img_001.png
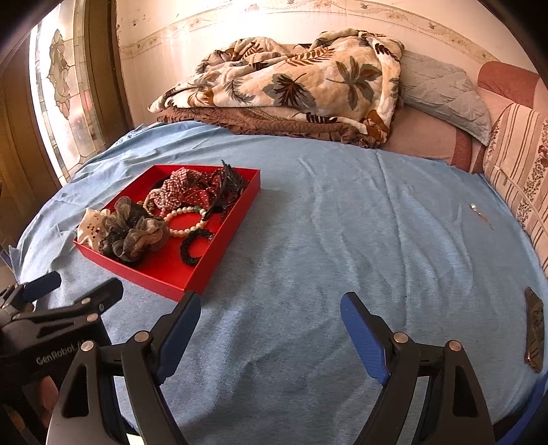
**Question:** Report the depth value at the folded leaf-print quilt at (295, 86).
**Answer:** Roughly 17.4 inches.

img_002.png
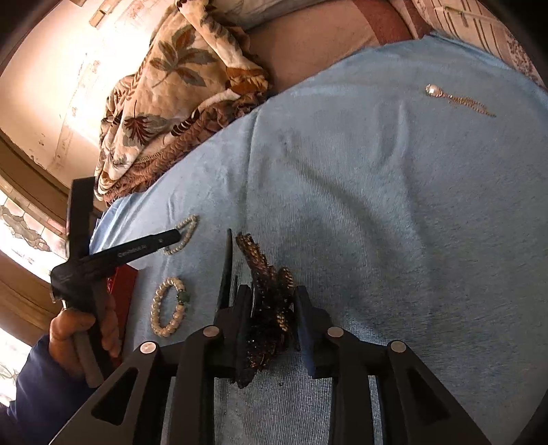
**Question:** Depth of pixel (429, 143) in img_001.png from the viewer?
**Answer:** Estimated at 18.0 inches.

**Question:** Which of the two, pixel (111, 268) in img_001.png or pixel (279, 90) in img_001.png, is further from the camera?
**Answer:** Pixel (279, 90) in img_001.png sits farther back.

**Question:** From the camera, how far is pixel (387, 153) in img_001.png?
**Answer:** 18.7 inches or so.

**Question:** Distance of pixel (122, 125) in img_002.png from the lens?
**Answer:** Roughly 14.5 inches from the viewpoint.

